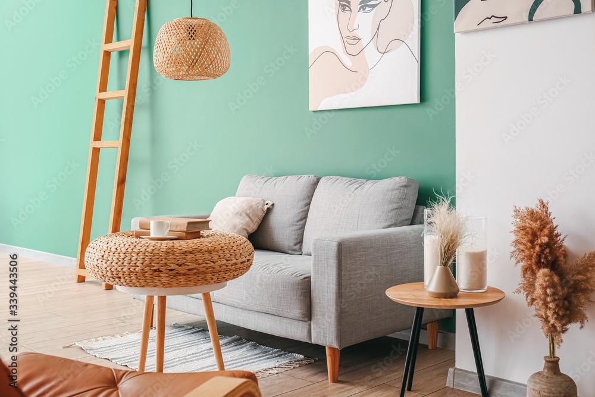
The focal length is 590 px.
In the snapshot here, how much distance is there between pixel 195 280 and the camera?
1.80m

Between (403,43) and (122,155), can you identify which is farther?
(122,155)

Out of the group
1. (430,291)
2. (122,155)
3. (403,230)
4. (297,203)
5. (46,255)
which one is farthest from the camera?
(46,255)

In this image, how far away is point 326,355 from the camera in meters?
2.75

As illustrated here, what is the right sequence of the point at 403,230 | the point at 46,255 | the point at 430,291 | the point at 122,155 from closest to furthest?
the point at 430,291, the point at 403,230, the point at 122,155, the point at 46,255

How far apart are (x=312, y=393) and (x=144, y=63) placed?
3324 mm

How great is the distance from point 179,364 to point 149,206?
2.34 m

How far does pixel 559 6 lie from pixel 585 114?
388 mm

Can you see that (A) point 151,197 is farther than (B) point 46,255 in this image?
No

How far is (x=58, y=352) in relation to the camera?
293 cm

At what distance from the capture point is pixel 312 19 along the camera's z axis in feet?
11.6

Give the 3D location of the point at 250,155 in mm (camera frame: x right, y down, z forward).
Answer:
(-322, -300, 4043)

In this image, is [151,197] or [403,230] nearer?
[403,230]

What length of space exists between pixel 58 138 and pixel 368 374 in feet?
13.9

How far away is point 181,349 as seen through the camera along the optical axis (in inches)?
117

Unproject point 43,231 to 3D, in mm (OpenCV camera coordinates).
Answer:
(-2533, 332, 5836)

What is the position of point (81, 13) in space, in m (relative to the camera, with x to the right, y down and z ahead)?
(-1.95, -1.66, 5.29)

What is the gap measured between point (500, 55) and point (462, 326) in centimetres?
108

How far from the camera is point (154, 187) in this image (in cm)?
480

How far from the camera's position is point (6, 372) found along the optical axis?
108 centimetres

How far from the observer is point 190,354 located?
287cm

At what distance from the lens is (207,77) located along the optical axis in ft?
10.5

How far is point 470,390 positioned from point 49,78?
194 inches
